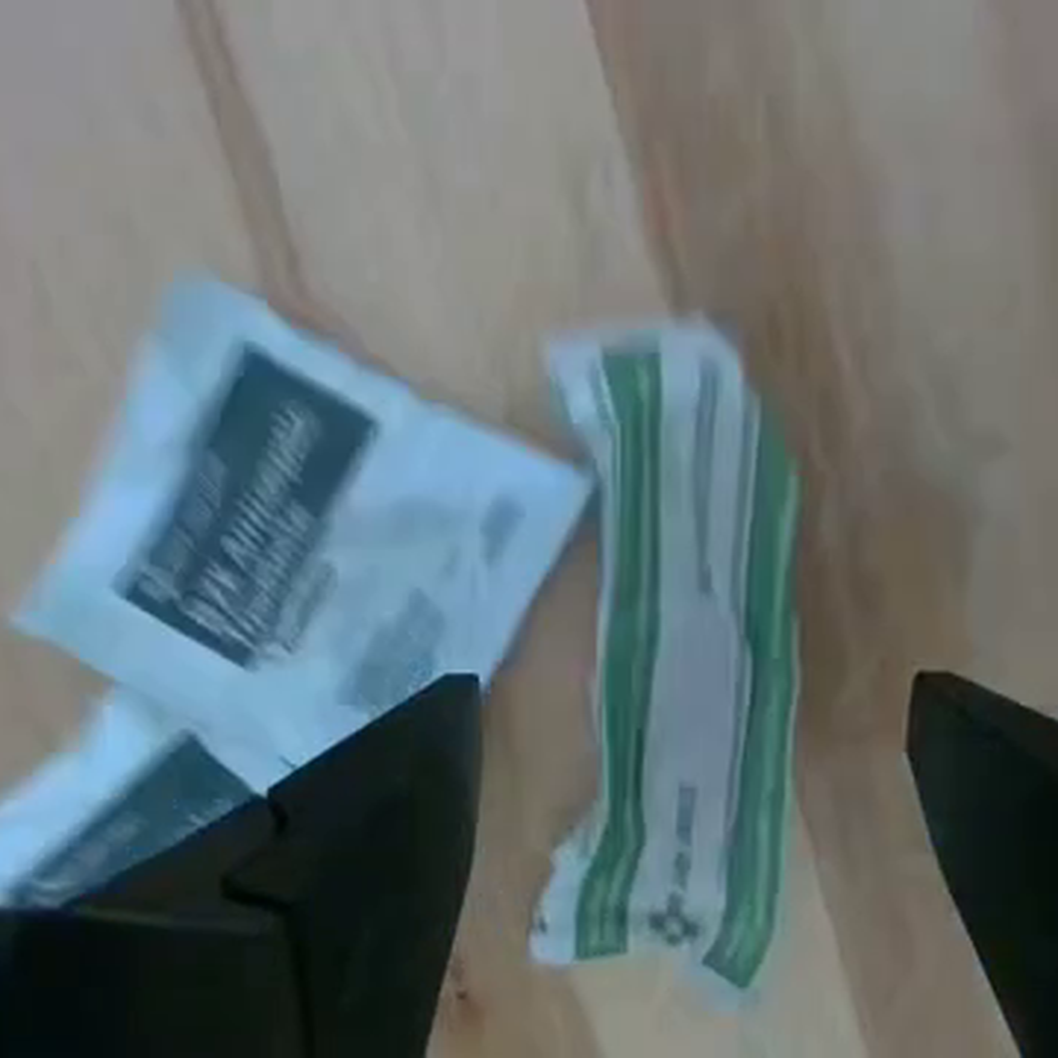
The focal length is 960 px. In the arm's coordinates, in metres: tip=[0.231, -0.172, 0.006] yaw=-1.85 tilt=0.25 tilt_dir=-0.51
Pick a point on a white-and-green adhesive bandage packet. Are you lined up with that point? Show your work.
White-and-green adhesive bandage packet: at (671, 856)
Where the gripper would land: (682, 684)
Error right in the picture ≈ -0.001 m
Error up in the picture ≈ -0.023 m
Picture right, in the arm's axes = (cos(yaw), sin(yaw)) = (cos(-1.85), sin(-1.85)) = (-0.276, -0.961)
Picture up, in the arm's axes = (-sin(yaw), cos(yaw)) = (0.961, -0.276)
Move = error right × picture right + error up × picture up = -0.001 × (-0.276, -0.961) + (-0.023) × (0.961, -0.276) = (-0.022, 0.007) m
Goal = tip + move = (0.231, -0.172) + (-0.022, 0.007) = (0.209, -0.165) m
Distance to move = √((-0.022)² + 0.007²) = 0.023 m
Lined up (within 0.02 m)? 0.023 ≥ 0.02, so no
